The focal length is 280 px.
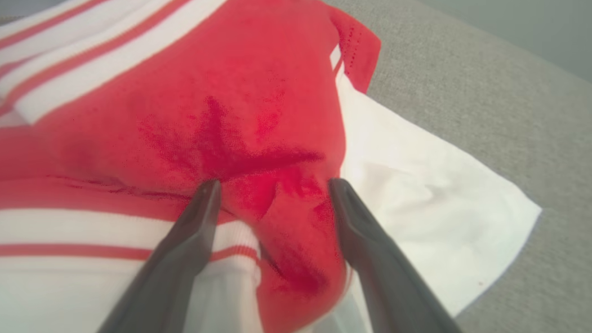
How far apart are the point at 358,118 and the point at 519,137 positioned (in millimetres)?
91

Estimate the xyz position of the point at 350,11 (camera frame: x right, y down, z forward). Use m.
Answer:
(0.035, -0.099, 0.178)

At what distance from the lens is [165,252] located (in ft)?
0.229

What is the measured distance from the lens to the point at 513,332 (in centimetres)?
10.3

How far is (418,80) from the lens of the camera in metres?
0.155

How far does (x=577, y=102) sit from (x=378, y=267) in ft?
0.694

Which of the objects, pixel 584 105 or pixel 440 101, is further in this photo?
pixel 584 105

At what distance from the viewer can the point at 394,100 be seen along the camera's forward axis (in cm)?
14.4

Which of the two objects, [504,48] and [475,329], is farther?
[504,48]

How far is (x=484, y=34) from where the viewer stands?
0.200 m

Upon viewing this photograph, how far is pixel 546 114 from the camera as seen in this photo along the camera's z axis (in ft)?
0.546

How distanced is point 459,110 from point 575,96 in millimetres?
108

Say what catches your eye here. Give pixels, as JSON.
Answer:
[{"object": "garment", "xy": [235, 93]}]

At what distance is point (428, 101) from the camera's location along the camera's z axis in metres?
0.148

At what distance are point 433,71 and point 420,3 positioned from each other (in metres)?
0.077

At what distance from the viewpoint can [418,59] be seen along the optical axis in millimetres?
165

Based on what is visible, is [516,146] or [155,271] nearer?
[155,271]

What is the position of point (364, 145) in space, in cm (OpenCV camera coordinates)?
(3.1, -0.9, 12.8)
